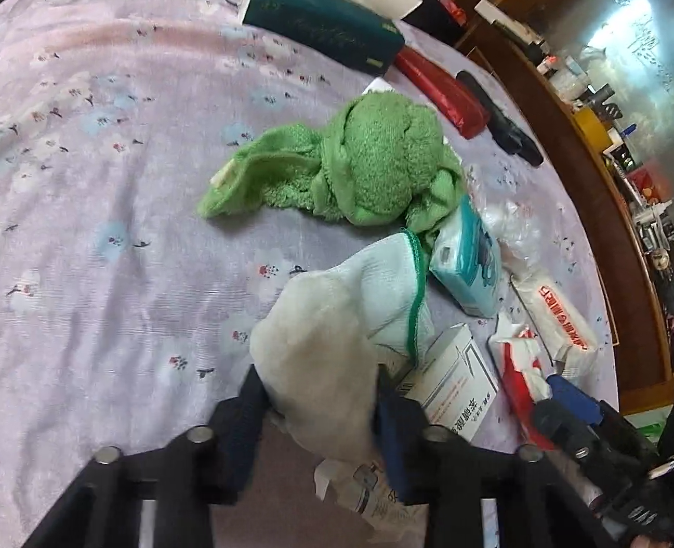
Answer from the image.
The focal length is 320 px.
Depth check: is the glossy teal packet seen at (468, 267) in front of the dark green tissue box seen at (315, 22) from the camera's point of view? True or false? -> true
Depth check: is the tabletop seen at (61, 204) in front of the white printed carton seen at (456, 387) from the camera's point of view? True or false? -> true
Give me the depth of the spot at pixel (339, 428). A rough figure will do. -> The spot at pixel (339, 428) sits about 10 centimetres away.
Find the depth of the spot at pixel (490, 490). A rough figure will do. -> About 6 centimetres.
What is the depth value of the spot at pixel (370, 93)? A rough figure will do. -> Its depth is about 14 centimetres.
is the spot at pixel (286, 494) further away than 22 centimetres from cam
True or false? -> false
